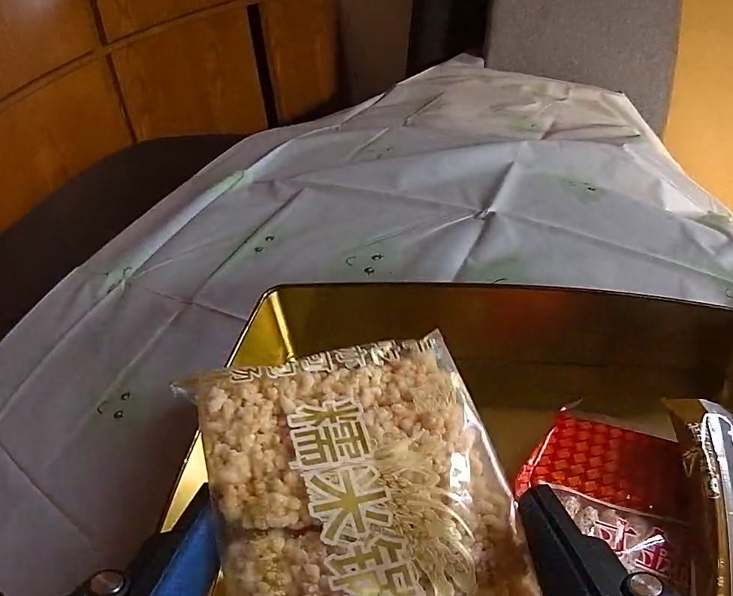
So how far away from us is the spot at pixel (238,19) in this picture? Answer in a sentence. The distance between the lens and the spot at pixel (238,19) is 85.9 cm.
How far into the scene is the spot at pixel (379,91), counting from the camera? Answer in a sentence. The z-distance from the camera to the spot at pixel (379,91) is 125.3 cm.
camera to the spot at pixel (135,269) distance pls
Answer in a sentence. The scene depth at the spot at pixel (135,269) is 35.6 cm.
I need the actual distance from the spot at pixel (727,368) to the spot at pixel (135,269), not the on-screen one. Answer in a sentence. Measured point to point, the spot at pixel (727,368) and the spot at pixel (135,269) are 43.2 cm apart.
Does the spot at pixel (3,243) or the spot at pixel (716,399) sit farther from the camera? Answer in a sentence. Of the two, the spot at pixel (3,243) and the spot at pixel (716,399), the farther is the spot at pixel (3,243).
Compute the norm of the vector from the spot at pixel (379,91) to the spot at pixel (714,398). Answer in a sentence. The spot at pixel (379,91) and the spot at pixel (714,398) sit about 124.8 cm from each other.
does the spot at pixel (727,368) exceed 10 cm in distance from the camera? yep
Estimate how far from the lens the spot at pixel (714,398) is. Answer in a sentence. The estimated depth of the spot at pixel (714,398) from the camera is 20.3 cm.
